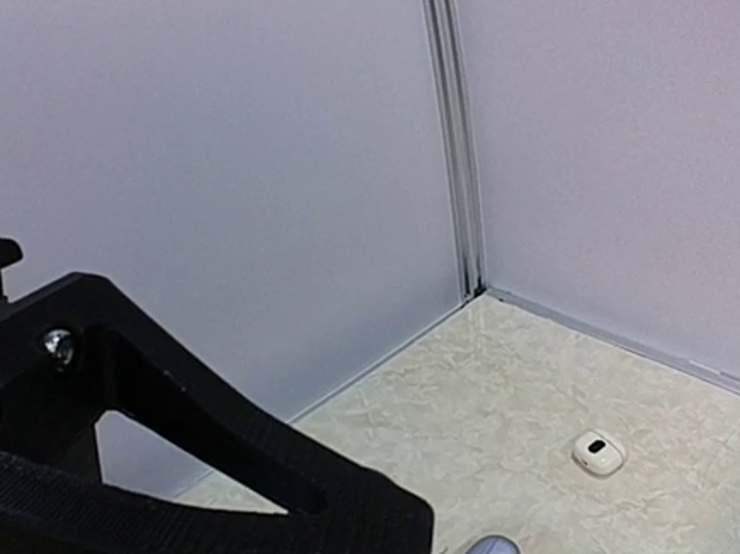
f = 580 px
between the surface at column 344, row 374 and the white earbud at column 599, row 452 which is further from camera surface at column 344, row 374
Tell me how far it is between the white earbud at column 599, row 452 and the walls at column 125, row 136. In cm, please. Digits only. 56.5
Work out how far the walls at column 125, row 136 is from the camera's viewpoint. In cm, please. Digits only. 51.8
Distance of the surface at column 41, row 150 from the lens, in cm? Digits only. 46.5
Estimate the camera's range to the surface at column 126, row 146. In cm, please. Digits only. 52.2
